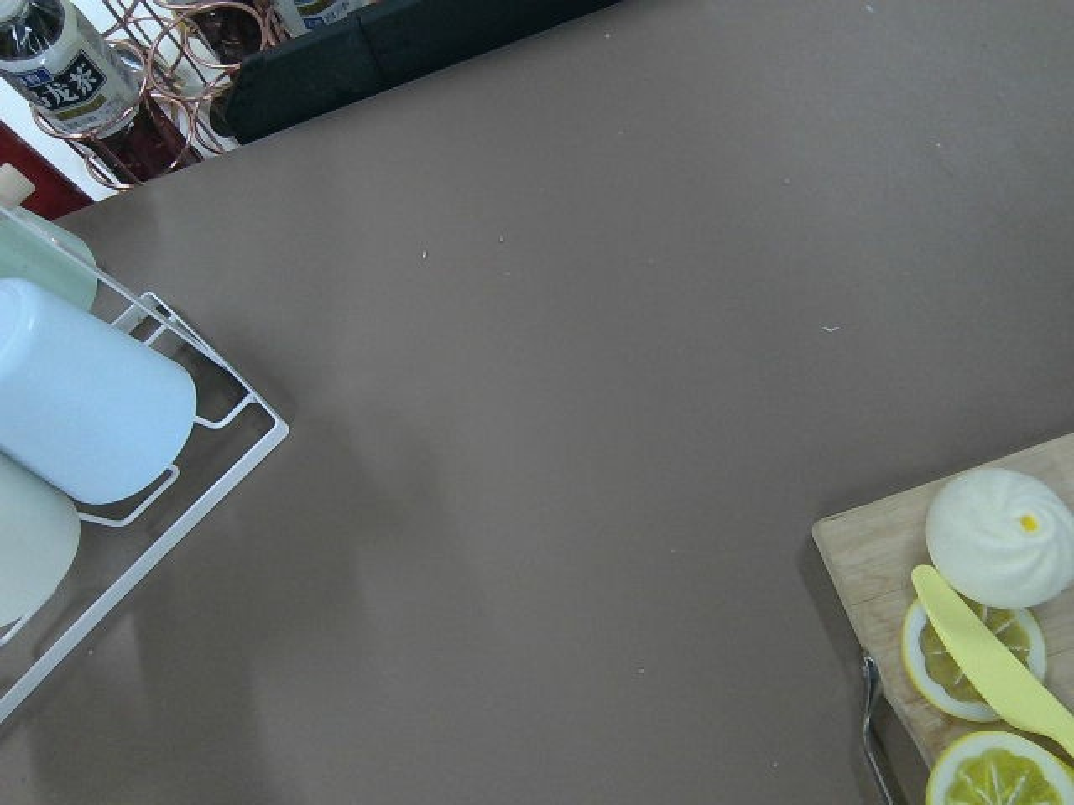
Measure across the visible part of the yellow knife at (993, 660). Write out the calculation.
True span ≈ 2.0 cm
Edges: (972, 682), (1006, 649)
Span in pixels = √((1006 − 972)² + (682 − 649)²) = 47 px
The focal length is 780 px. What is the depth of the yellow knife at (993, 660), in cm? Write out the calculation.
Distance = focal length × true span ÷ span in pixels = 780 × 2.0 ÷ 47 = 33.2 cm
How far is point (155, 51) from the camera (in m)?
0.542
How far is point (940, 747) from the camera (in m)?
0.323
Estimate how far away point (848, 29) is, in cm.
47.2
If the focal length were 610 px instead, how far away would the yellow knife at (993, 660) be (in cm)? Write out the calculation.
Distance = focal length × true span ÷ span in pixels = 610 × 2.0 ÷ 47 = 26.0 cm
